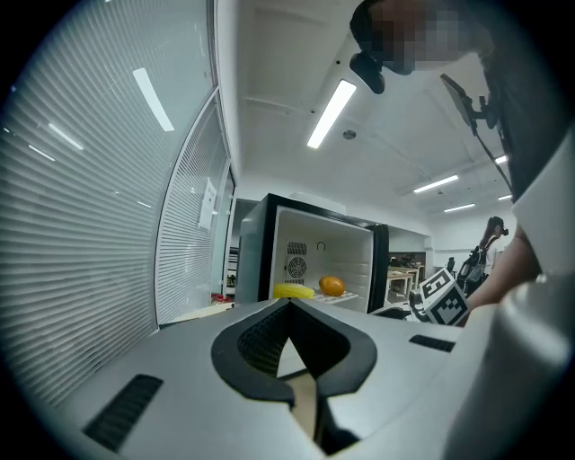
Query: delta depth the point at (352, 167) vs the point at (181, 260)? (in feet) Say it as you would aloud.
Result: seven feet
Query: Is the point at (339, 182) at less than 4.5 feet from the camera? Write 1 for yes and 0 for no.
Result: 0
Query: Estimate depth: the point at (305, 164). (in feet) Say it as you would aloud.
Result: ten feet
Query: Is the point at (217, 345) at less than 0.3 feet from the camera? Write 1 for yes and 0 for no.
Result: 1
